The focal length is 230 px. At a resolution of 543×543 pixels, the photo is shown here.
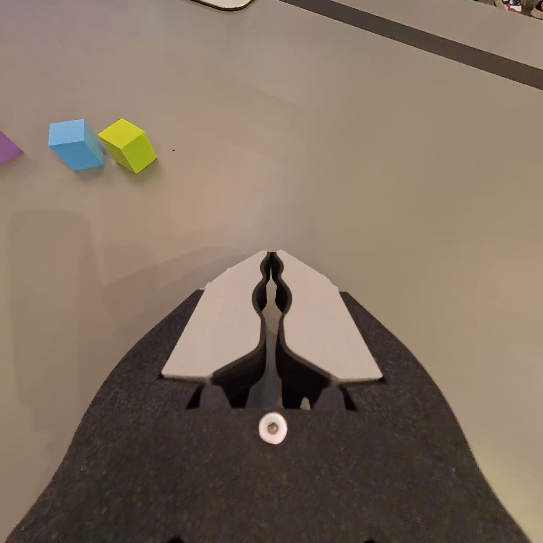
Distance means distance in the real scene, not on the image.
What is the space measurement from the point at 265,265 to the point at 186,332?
0.051m

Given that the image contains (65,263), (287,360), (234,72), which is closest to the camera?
(287,360)

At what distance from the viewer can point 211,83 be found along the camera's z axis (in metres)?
0.251

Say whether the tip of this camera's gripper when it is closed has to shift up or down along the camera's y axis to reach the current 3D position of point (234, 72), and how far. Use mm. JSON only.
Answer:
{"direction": "up", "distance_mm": 216}

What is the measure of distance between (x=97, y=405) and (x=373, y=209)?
0.214 m

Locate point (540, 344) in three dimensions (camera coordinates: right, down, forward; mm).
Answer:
(191, 52, 162)

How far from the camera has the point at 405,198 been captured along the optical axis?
20.6 centimetres

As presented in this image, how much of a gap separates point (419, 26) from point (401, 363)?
48.1 centimetres

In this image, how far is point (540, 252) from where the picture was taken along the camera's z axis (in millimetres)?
191

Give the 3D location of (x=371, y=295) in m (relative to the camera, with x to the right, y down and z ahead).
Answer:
(0.075, 0.018, 0.170)

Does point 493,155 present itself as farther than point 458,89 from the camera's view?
No

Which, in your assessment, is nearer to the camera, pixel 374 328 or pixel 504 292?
pixel 374 328

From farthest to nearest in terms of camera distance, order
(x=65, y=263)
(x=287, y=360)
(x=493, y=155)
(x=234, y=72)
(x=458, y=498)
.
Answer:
(x=234, y=72) > (x=493, y=155) > (x=65, y=263) > (x=287, y=360) > (x=458, y=498)

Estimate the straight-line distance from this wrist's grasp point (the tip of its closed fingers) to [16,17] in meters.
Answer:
0.448

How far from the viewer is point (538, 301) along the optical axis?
0.174 meters

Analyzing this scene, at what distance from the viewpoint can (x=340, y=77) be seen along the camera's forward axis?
26.8 centimetres

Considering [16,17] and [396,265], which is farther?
[16,17]

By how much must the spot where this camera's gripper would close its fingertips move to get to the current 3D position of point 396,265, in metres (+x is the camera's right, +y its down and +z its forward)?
(0.099, 0.006, 0.037)

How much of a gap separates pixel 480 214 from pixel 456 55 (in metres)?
0.256

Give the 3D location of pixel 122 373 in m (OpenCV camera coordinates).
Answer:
(-0.041, 0.028, 0.063)

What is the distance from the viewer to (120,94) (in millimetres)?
236

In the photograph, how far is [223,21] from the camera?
29.9 cm

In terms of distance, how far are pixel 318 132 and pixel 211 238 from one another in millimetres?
159

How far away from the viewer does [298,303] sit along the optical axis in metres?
0.088

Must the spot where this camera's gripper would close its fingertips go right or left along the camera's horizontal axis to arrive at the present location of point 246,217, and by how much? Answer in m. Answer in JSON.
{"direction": "left", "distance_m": 0.021}

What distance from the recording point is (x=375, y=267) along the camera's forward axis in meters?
0.179

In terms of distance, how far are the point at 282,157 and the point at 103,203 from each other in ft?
0.523
